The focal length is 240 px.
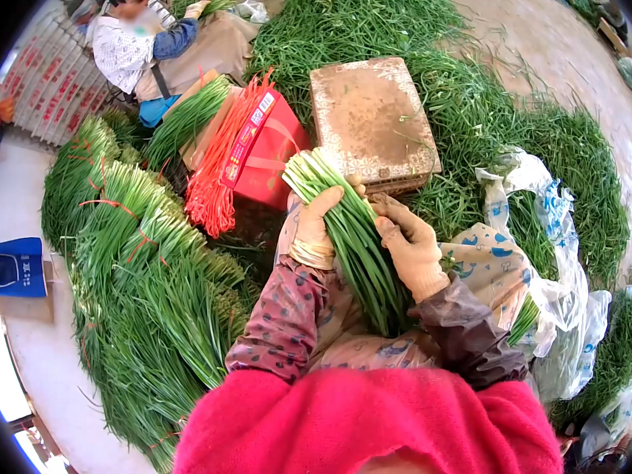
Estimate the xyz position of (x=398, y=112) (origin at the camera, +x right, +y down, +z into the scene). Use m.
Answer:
(0.237, -0.366, 0.612)

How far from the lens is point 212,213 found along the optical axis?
555 mm

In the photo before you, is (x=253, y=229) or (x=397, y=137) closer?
(x=397, y=137)

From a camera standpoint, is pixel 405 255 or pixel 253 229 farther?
pixel 253 229

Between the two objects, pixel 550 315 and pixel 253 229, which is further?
pixel 253 229

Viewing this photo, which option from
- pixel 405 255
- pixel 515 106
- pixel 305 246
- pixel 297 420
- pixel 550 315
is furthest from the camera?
pixel 515 106

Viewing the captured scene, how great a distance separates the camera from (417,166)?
1.955ft

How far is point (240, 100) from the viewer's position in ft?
1.821

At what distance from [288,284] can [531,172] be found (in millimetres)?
852

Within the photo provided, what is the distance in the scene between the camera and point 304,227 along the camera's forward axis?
329 millimetres

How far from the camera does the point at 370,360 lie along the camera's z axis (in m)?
0.306

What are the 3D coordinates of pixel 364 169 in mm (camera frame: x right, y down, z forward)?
(130, -184, 628)

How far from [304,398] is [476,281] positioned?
0.412 m

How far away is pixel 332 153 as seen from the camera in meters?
0.645

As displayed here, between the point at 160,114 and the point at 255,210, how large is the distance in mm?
662

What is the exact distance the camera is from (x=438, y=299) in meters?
0.271

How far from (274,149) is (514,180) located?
76.4cm

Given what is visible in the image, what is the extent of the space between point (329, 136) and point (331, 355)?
21.99 inches

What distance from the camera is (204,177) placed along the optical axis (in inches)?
21.54

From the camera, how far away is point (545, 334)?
1.457ft

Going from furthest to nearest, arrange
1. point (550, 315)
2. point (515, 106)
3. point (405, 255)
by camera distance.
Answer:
1. point (515, 106)
2. point (550, 315)
3. point (405, 255)

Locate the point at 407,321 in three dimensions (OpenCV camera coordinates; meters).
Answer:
(0.144, 0.135, 0.349)

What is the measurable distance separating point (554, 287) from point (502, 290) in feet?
1.517
